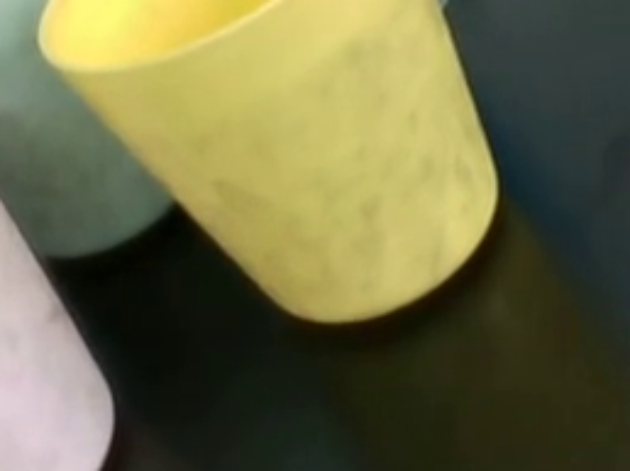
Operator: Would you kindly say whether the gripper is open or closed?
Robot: Can't tell; no gripper is clearly visible
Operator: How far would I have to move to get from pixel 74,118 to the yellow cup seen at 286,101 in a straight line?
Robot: About 10.8 centimetres
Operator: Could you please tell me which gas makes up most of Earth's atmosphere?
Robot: Nitrogen
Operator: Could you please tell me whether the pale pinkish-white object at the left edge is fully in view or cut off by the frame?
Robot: Cut off by the frame
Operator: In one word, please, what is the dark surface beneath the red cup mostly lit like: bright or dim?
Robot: Yellow (the cup isn't red)
